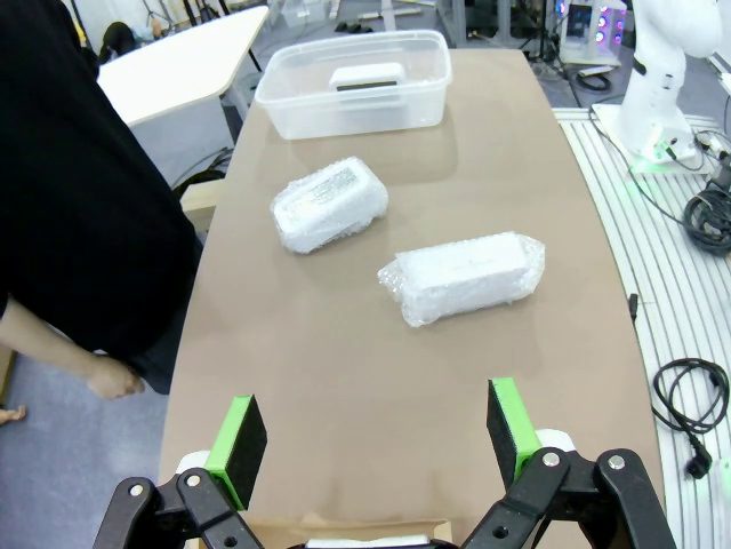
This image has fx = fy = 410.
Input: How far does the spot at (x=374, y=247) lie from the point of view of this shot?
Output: 22.2 in.
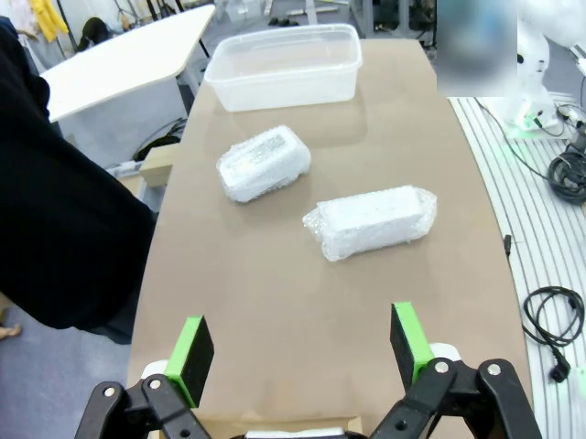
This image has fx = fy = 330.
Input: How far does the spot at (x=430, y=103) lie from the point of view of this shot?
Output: 25.4 in.
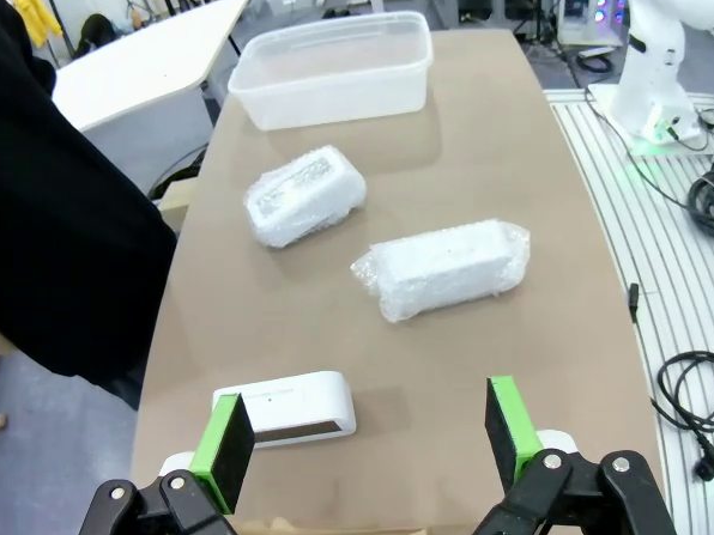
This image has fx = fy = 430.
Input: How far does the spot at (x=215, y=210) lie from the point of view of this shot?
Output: 25.2 in.
